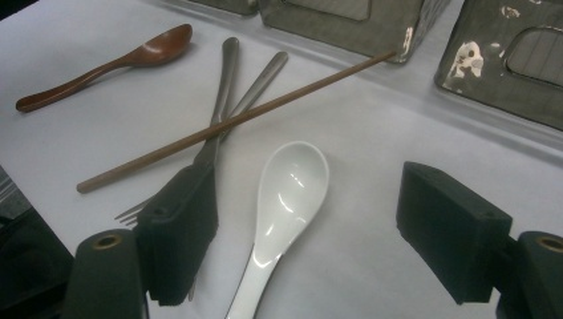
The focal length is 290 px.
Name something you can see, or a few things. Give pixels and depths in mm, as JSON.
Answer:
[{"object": "white ceramic spoon", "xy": [286, 200], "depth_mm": 174}, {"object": "dark wooden spoon", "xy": [105, 65], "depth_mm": 279}]

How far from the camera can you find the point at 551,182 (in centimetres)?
16.8

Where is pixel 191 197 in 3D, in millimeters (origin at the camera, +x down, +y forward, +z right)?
(10, 76, -23)

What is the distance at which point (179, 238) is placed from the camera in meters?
0.068

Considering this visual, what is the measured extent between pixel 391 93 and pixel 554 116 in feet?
0.321

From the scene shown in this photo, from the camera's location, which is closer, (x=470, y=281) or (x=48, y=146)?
(x=470, y=281)

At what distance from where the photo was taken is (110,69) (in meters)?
0.281

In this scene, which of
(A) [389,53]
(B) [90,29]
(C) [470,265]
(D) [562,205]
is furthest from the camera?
(B) [90,29]

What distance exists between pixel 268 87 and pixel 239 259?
0.142 metres

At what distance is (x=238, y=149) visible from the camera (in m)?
0.215

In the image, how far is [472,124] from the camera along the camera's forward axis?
0.197 metres

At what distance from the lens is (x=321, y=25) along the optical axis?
0.248 m

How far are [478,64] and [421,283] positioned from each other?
0.457 ft

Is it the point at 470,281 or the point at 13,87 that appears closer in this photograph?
the point at 470,281

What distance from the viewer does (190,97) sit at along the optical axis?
253mm

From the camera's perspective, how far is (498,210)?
6.7 centimetres

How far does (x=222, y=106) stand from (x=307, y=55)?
9.2 centimetres

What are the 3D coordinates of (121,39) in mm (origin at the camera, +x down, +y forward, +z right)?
(-134, 320, -178)
